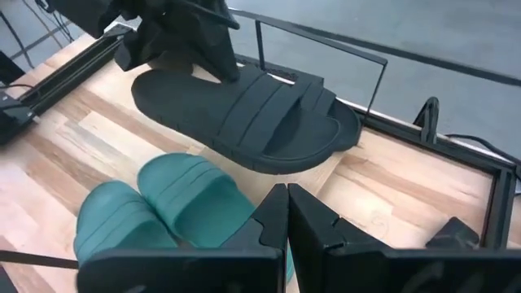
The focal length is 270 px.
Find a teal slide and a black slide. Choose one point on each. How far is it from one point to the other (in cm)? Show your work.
Teal slide: at (192, 200), depth ≈ 32.1 cm
Black slide: at (242, 116), depth ≈ 24.7 cm
Difference in the image plane ≈ 11.4 cm
Depth difference = 32.1 − 24.7 = 7.4 cm
Straight-line distance = √(difference in the image plane² + depth difference²) = √(11.4² + 7.4²) = 13.6 cm
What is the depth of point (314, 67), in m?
1.85
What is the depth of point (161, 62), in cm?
29.2
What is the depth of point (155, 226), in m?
0.32
